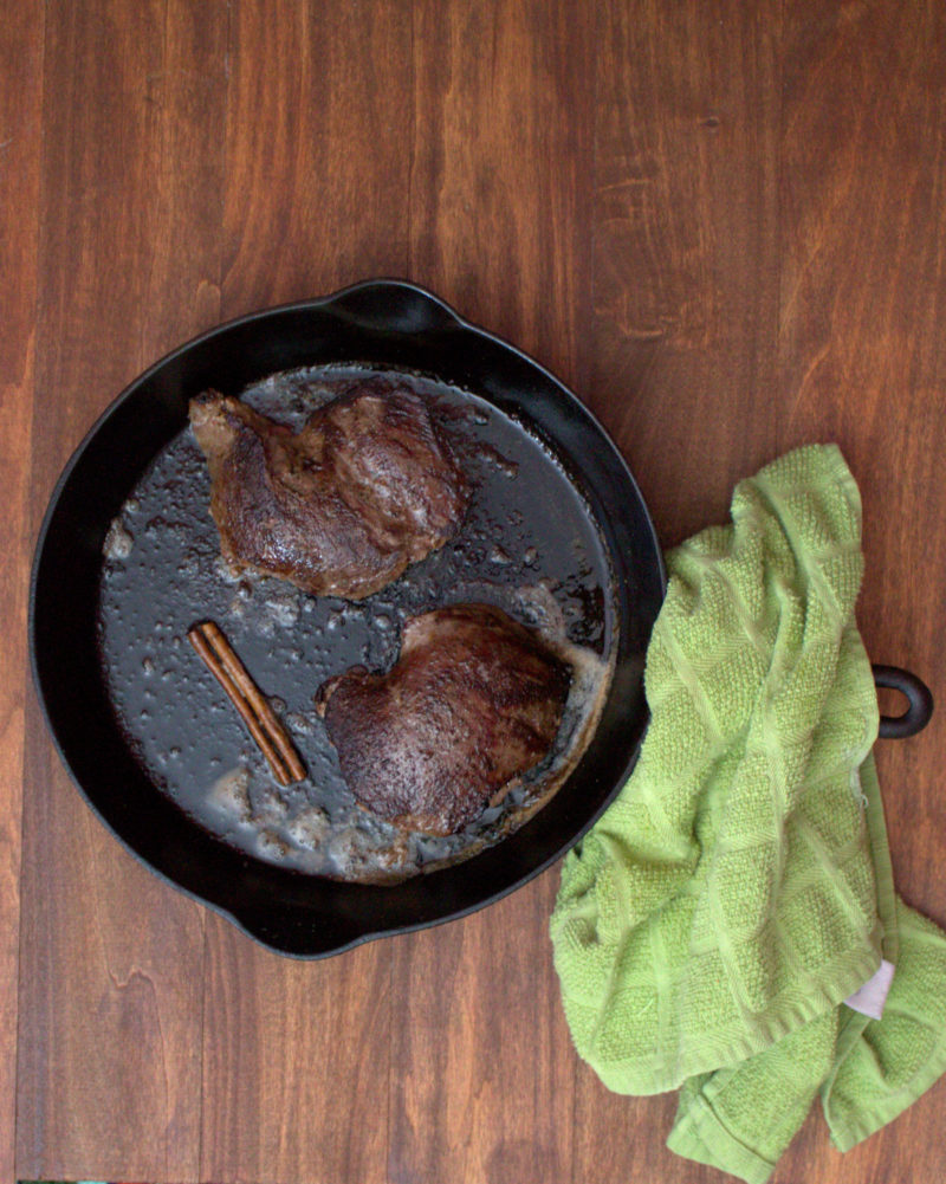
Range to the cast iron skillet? 60.5 cm
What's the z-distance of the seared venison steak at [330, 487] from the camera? 58.6 cm
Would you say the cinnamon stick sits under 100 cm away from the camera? yes
